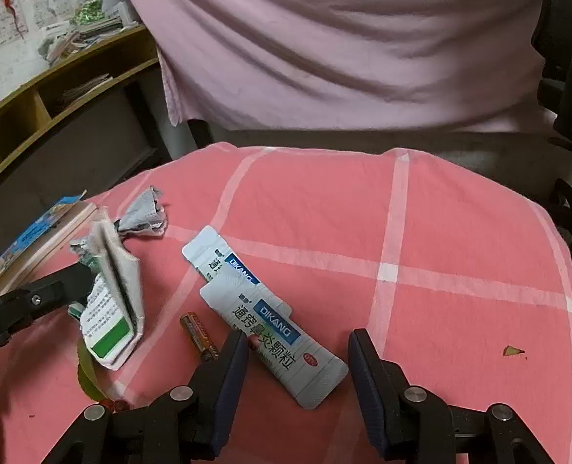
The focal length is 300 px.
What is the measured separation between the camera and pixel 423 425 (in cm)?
5.5

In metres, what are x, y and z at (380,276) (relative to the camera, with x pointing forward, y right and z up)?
(0.135, 0.045, -0.020)

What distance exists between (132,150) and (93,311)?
1302 mm

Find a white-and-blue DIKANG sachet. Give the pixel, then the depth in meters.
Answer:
(277, 329), 0.119 meters

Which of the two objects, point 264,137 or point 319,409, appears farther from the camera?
point 264,137

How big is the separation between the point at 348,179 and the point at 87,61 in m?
1.01

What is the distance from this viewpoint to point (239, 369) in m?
0.10

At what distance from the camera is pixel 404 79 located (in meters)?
0.70

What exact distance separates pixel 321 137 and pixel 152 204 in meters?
0.88

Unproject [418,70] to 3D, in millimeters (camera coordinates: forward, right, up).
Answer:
(664, 349, 442)

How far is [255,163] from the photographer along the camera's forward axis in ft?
0.69

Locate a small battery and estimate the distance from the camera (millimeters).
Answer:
[199, 339], 124 millimeters

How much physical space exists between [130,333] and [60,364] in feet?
0.20

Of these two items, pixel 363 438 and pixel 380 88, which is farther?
pixel 380 88

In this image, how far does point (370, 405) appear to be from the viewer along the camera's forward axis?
7.3 cm

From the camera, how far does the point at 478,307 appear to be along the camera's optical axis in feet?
0.37

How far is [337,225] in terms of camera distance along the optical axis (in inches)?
6.31

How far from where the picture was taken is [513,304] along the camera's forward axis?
0.11 m

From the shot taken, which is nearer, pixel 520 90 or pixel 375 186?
pixel 375 186
